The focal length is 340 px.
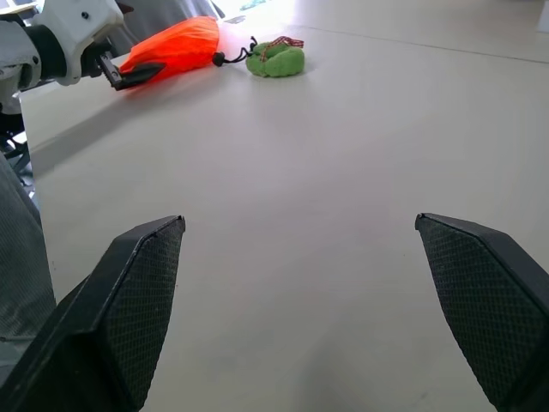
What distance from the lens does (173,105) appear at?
370 millimetres

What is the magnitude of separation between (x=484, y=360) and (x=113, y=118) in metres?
0.40

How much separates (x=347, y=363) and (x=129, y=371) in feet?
0.24

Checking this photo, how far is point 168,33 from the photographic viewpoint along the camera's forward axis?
453 millimetres

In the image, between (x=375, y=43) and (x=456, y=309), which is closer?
(x=456, y=309)

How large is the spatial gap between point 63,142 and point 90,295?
14.23 inches

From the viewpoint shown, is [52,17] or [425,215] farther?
[52,17]

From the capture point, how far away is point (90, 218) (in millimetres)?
244

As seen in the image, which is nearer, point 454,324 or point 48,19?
point 454,324

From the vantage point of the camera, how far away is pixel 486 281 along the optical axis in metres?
0.07

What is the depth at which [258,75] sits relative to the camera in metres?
0.38

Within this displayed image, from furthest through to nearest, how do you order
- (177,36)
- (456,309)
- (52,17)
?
(177,36) → (52,17) → (456,309)

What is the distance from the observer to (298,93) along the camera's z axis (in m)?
0.32

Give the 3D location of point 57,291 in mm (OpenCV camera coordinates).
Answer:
(-124, 50, 194)

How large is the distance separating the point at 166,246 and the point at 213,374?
0.06 meters

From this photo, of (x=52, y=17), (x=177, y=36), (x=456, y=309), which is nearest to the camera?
(x=456, y=309)

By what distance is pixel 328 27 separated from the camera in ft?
1.50

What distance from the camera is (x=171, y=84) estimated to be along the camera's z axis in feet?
1.39

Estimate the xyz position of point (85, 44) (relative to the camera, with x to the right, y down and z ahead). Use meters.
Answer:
(-0.181, -0.158, 0.327)

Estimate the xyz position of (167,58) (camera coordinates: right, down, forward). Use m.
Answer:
(-0.131, -0.187, 0.428)

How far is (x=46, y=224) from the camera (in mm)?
250
